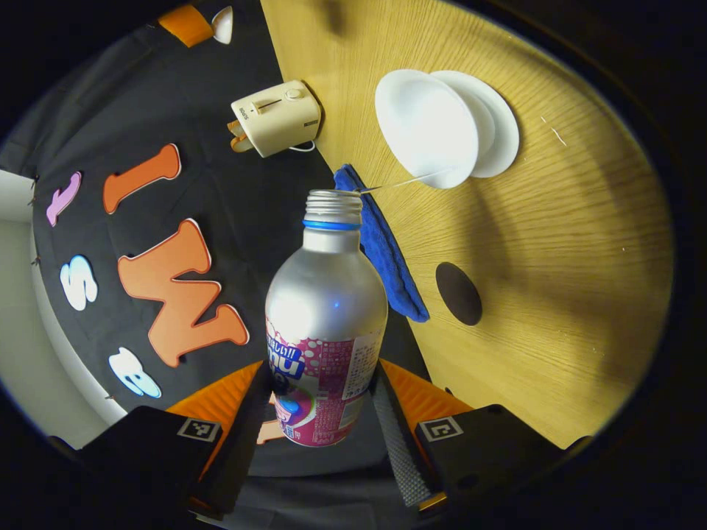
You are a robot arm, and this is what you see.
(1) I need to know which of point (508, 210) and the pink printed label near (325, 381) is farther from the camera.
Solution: Point (508, 210)
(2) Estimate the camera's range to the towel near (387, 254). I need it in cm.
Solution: 42.9 cm
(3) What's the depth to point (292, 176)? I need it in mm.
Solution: 592 mm
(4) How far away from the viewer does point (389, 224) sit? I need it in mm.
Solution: 419 mm
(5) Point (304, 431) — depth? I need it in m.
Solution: 0.109 m
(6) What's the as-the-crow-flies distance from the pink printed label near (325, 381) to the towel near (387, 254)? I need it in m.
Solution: 0.349 m
